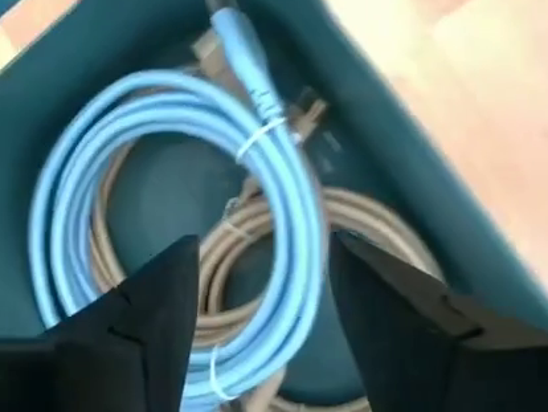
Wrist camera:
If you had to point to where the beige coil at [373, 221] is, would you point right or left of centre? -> Right
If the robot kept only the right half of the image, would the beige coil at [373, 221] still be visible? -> Yes
